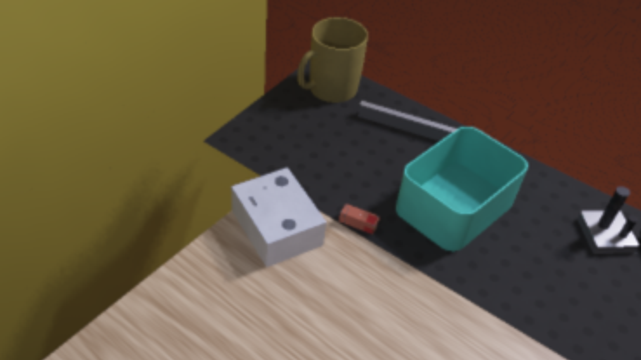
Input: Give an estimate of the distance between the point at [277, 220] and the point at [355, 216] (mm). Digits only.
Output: 118
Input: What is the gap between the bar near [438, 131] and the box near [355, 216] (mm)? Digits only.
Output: 205
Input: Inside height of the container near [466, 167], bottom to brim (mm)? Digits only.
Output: 73
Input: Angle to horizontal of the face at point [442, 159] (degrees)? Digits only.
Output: 89
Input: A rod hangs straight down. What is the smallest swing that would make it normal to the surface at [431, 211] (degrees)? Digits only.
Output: 90
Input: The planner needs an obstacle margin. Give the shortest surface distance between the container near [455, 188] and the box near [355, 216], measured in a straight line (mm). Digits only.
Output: 37
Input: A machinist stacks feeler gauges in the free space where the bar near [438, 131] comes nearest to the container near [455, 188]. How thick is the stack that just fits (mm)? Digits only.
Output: 38
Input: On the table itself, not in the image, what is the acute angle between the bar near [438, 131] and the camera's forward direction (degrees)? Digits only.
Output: 73
